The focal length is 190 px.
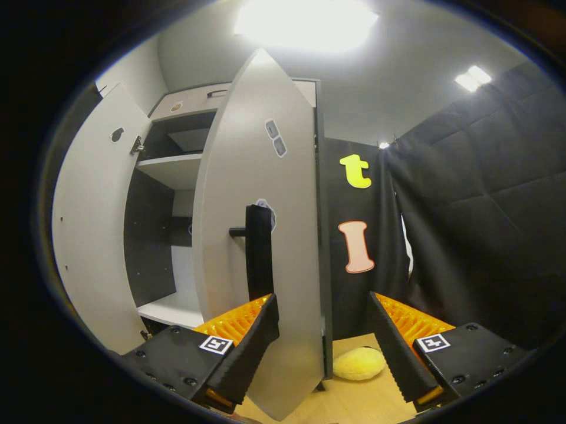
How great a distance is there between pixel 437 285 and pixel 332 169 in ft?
3.060

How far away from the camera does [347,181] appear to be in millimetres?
1037

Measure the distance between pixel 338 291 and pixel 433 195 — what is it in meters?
0.729

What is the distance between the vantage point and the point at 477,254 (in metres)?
0.432

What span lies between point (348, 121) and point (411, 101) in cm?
86.7

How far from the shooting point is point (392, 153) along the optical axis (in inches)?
41.57

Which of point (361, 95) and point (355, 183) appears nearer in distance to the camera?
point (355, 183)

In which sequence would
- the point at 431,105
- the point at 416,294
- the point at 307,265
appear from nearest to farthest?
the point at 307,265 < the point at 416,294 < the point at 431,105

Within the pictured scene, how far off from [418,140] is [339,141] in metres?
0.532

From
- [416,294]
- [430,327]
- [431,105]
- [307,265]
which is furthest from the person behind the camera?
[431,105]

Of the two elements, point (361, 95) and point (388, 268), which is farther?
point (361, 95)

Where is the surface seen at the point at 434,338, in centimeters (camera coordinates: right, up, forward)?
(6.8, -7.1, 4.8)

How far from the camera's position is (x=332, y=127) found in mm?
1340

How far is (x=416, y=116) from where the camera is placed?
1.309 metres

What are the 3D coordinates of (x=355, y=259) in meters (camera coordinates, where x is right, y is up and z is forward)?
(0.357, -0.274, 0.872)

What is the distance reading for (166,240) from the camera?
58.1 centimetres

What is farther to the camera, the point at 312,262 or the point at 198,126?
the point at 198,126

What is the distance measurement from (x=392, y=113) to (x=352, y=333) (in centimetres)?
204.0

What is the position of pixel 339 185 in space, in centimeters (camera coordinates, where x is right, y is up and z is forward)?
(31.8, 17.4, 102.0)

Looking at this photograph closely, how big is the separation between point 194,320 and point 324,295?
0.355 metres

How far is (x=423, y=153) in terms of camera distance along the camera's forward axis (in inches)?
30.55

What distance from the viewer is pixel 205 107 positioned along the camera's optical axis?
414 mm

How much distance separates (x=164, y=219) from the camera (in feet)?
1.888
